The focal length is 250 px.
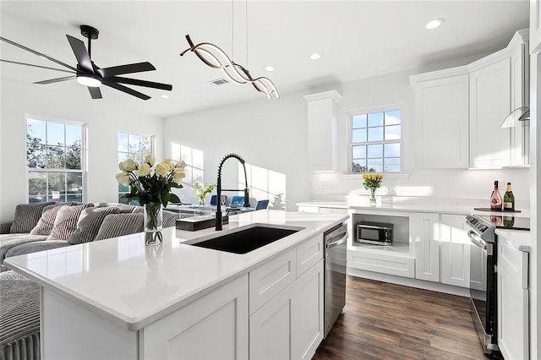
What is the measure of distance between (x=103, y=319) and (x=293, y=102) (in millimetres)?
4325

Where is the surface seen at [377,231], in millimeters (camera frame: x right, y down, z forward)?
(1400, 670, 3338)

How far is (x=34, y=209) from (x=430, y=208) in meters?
5.66

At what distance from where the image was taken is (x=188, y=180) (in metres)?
6.02

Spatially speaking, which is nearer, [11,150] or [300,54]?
[300,54]

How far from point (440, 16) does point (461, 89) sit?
98 cm

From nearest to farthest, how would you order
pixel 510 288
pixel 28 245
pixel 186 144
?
pixel 510 288 → pixel 28 245 → pixel 186 144

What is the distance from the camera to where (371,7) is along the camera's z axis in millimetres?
2324

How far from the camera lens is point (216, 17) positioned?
248 cm

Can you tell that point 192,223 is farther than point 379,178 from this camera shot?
No

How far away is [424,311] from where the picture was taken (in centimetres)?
245

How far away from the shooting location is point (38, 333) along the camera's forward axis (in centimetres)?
132

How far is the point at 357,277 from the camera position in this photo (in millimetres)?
3336

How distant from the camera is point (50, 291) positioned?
37.9 inches

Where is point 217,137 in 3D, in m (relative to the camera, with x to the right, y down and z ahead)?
(-1.15, -0.93, 5.57)

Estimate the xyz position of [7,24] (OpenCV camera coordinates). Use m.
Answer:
(-2.65, -1.57, 2.57)

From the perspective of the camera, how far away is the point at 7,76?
154 inches

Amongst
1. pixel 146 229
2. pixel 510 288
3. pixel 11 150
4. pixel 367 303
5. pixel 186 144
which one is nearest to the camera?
pixel 146 229

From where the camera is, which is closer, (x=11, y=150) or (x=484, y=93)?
(x=484, y=93)

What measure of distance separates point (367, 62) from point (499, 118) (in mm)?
1624

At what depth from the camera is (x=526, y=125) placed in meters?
2.46

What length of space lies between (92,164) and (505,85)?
21.1 feet

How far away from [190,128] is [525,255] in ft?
19.3
